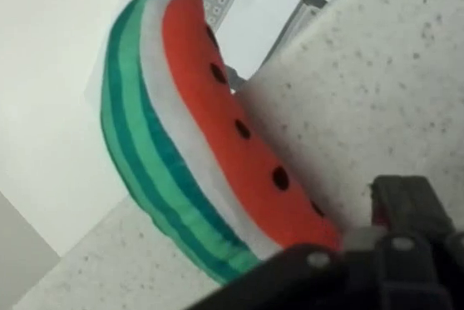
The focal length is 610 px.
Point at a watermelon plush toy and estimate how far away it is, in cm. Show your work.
Position in the image: (211, 184)
Opposite edges: (126, 184), (245, 115)
Size in the image = √((245 − 126)² + (184 − 115)²) = 138 px
True size ≈ 4.6 cm
Depth = focal length × true size / size in the image = 610 × 4.6 / 138 = 20.3 cm
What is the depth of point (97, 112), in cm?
43.8
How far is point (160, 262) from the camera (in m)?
0.268
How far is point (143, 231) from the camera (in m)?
0.266
